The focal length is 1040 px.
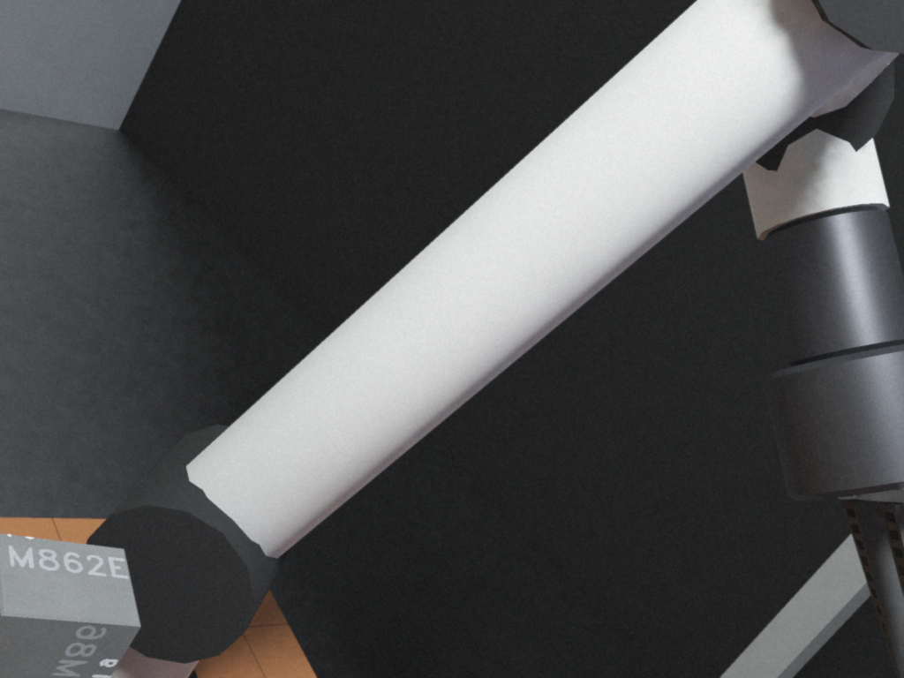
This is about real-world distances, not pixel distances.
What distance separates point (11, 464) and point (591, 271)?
1.887 metres

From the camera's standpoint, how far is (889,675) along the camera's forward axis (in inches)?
95.96

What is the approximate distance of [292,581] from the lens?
2.188 metres

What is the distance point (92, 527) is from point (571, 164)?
0.412m

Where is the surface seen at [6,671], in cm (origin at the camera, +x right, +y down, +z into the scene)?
(-14.5, 10.8, 33.6)

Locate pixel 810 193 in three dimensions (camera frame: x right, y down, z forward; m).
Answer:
(0.156, -0.063, 0.449)

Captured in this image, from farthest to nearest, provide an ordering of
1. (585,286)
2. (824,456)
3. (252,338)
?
(252,338) → (824,456) → (585,286)

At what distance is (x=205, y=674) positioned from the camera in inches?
23.00

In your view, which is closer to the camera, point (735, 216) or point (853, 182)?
point (853, 182)

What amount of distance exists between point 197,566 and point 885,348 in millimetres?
296

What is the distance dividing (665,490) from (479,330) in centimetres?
242.2

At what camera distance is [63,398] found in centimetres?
227.2

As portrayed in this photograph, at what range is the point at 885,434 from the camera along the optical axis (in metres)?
0.420

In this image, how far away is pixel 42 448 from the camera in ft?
6.895

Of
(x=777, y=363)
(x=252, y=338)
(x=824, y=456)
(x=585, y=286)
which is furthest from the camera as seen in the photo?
(x=252, y=338)

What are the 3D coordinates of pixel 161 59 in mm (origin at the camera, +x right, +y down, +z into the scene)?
(-1016, -979, 3626)

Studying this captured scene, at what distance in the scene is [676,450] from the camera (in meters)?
2.692

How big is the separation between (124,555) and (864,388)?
0.297m

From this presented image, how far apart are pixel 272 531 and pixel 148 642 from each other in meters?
0.072

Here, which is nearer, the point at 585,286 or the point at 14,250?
the point at 585,286

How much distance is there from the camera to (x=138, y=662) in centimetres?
45.9

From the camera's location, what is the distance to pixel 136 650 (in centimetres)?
44.1

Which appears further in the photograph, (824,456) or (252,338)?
(252,338)
